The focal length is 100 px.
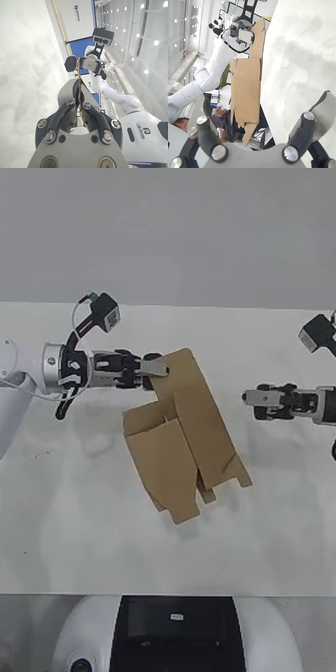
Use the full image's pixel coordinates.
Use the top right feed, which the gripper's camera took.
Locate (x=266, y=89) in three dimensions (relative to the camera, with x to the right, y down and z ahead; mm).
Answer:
(76, 30, 510)

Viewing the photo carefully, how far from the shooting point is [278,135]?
37.2 centimetres

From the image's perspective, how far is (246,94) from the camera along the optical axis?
0.187 metres

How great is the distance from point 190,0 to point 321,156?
8709mm

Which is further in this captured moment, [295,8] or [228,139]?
[228,139]

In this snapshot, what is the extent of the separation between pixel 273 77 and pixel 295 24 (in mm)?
237

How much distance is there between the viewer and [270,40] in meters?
0.533

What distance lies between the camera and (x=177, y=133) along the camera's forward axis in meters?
0.386

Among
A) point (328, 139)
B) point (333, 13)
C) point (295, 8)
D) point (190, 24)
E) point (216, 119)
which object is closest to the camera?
point (328, 139)

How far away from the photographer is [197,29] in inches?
252.80

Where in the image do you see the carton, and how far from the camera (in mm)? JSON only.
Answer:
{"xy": [245, 85], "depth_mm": 186}

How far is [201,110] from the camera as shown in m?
0.091

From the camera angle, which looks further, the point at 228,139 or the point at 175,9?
the point at 175,9

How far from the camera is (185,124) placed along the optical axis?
3.036ft

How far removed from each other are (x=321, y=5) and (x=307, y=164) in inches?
18.36

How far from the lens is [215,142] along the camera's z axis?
6.4 cm

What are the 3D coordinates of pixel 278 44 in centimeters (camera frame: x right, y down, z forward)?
(12.6, -19.2, 45.0)

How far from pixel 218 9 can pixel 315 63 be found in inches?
300.30
